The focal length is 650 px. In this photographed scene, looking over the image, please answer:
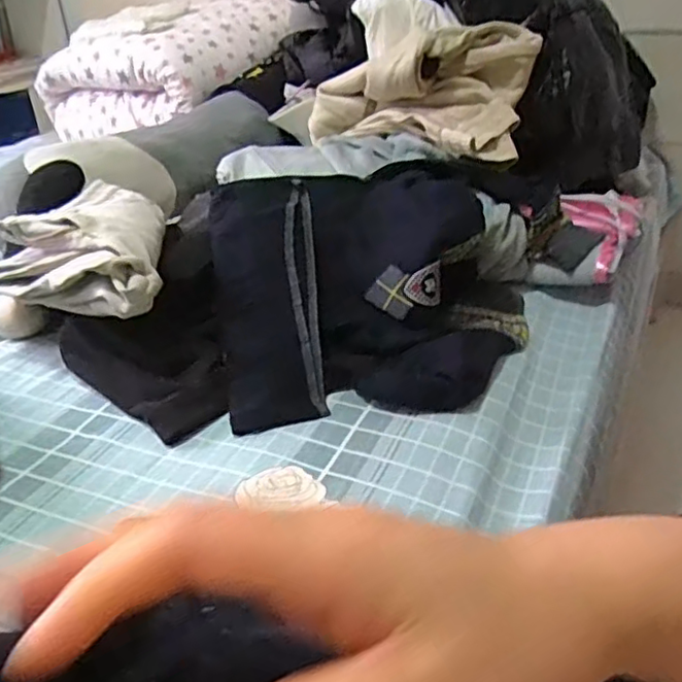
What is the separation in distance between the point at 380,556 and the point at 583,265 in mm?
843

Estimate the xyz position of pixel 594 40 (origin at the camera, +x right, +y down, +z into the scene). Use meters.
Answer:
(0.403, -0.476, 1.053)

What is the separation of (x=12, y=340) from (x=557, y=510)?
734 millimetres

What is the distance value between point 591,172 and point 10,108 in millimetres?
1950

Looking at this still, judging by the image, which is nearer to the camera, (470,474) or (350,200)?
(470,474)

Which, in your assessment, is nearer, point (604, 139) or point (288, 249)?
point (288, 249)

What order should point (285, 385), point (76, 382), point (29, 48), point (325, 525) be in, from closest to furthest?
point (325, 525), point (285, 385), point (76, 382), point (29, 48)

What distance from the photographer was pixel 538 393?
0.78 meters

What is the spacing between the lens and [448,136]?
3.103ft

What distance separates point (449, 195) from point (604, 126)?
1.414ft

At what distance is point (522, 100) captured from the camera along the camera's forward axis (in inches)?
41.77

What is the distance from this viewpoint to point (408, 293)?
0.79 meters

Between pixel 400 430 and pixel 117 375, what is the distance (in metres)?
0.34

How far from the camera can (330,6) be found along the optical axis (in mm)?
1187

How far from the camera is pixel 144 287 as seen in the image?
2.320ft

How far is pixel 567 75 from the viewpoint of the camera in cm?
103.8

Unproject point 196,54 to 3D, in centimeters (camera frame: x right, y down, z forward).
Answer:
(-31.9, -63.1, 145.0)

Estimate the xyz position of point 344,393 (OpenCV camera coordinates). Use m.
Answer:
(0.004, 0.060, 0.756)

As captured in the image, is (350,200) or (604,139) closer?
(350,200)

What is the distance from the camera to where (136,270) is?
70.7 cm

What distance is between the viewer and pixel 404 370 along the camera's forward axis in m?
0.74

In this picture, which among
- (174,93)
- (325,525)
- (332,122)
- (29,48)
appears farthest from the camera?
(29,48)

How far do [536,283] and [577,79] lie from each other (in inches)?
14.05
